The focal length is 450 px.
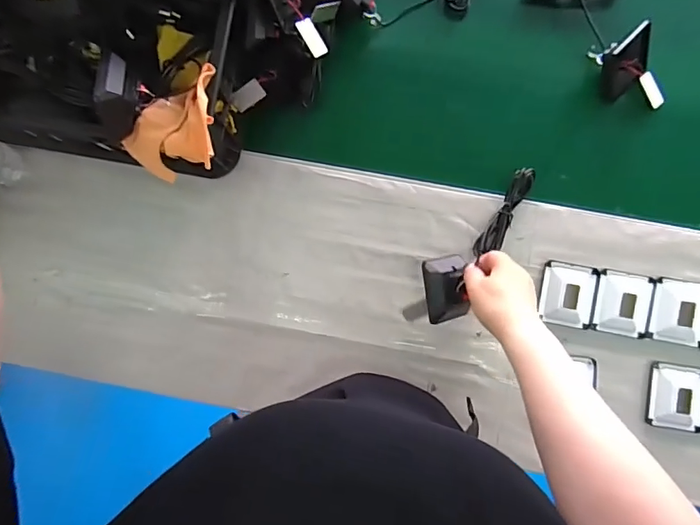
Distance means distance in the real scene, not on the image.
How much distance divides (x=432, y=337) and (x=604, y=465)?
29.0 cm

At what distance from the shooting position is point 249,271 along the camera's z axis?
59.7cm

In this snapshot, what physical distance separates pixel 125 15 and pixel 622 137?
0.621 metres

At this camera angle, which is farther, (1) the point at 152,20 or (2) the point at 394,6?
(2) the point at 394,6

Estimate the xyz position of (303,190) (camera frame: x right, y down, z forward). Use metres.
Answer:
(-0.063, -0.096, 0.599)

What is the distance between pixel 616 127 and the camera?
0.619m

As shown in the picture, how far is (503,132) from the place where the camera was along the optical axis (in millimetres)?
639

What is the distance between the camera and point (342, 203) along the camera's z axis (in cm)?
60.0

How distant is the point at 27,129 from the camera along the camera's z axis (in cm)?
47.5

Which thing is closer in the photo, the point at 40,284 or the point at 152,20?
the point at 152,20

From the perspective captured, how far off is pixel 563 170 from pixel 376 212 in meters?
0.263

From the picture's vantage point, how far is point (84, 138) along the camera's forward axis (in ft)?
1.673

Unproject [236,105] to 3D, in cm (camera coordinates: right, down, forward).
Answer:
(-15.0, -20.7, 58.7)

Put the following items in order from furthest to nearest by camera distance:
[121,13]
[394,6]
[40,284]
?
[394,6] > [40,284] > [121,13]

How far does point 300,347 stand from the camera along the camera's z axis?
1.947 ft

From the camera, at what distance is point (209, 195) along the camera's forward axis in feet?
1.939

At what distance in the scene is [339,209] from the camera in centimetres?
60.1

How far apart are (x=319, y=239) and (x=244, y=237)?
100mm

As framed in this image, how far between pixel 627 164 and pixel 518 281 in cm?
29.6

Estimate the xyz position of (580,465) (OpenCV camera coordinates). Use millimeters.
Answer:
(163, 145, 329)

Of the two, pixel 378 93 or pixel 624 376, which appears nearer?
pixel 624 376

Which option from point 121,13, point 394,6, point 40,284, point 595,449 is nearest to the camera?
point 595,449

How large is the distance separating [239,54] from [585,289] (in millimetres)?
529
